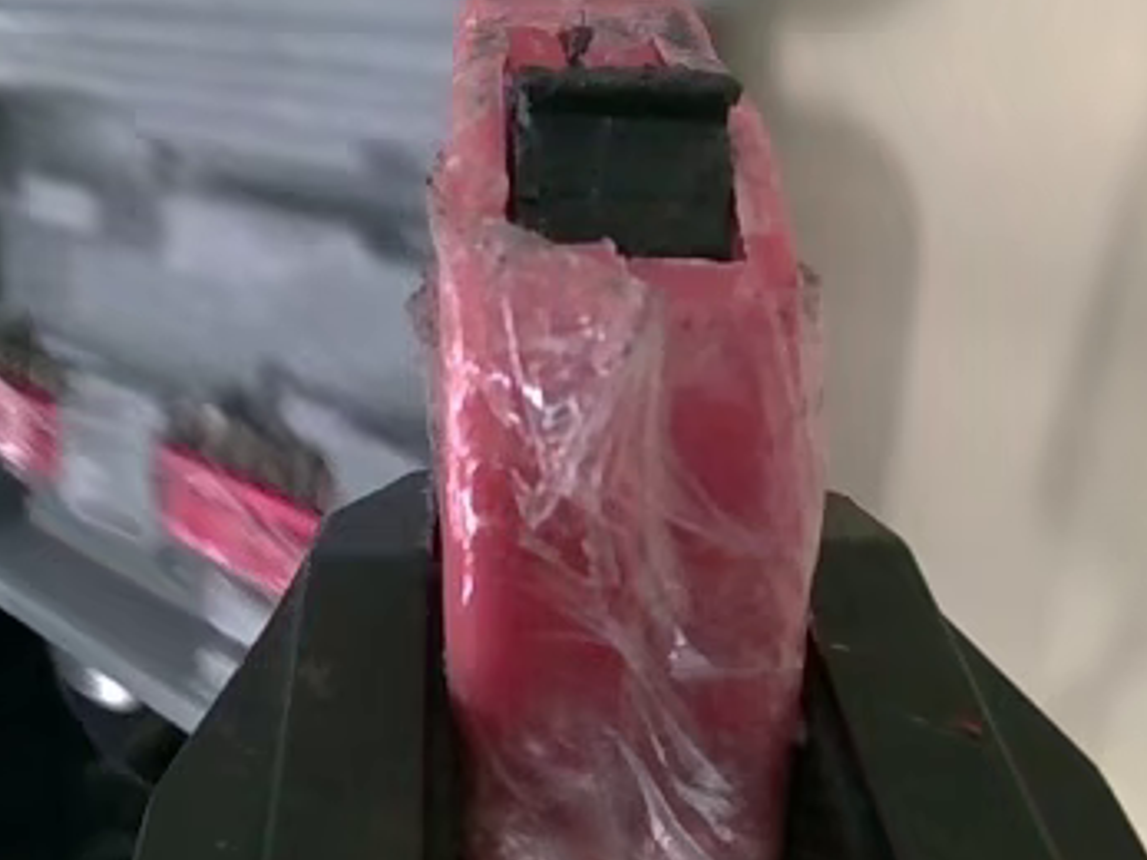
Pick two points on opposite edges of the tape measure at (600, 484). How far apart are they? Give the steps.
Physical size ~ 1.9 cm
Opposite edges: (436, 494), (819, 473)
Size in the image = sqrt((819 - 436)**2 + (494 - 473)**2) = 384 px
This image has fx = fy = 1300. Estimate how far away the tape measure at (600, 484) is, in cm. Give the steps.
Depth = focal length * physical size / size in the image = 1300 * 1.9 / 384 = 6.4 cm
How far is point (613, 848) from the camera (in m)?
0.067
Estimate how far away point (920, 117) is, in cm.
13.6
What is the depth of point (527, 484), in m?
0.062
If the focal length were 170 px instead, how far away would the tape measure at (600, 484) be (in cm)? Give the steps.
Depth = focal length * physical size / size in the image = 170 * 1.9 / 384 = 0.8 cm
